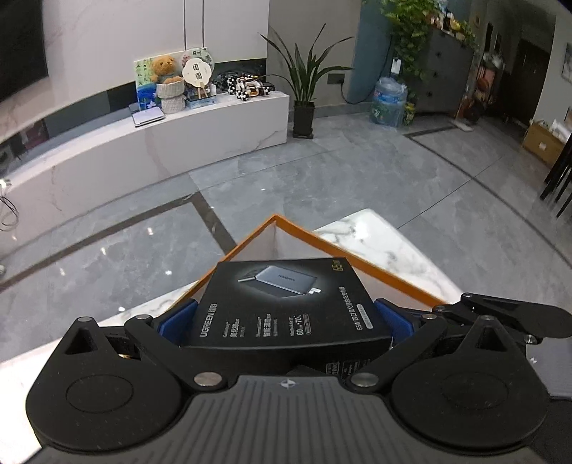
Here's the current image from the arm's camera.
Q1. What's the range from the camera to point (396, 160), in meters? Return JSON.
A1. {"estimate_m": 1.52}

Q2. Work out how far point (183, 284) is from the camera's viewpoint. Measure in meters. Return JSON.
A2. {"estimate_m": 0.83}

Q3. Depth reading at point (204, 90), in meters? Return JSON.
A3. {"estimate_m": 1.16}

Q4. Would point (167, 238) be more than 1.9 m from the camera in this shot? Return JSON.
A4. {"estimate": false}

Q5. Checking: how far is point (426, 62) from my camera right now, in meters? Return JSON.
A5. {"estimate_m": 1.65}

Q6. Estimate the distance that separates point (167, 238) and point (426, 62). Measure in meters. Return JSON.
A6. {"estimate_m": 2.32}

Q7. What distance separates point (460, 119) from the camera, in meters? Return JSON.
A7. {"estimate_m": 2.60}

